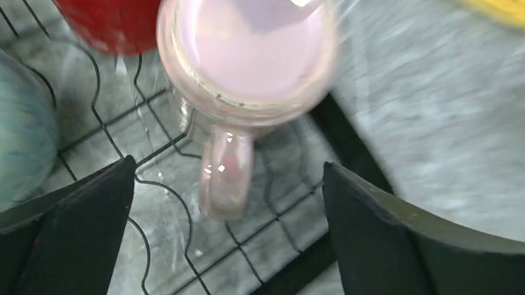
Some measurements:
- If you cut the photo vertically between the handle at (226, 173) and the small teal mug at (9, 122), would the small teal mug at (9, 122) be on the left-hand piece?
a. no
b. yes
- b
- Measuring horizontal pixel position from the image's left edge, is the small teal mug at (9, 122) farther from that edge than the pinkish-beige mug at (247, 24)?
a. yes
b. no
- b
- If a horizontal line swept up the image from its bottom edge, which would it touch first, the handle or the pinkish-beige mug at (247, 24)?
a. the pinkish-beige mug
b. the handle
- b
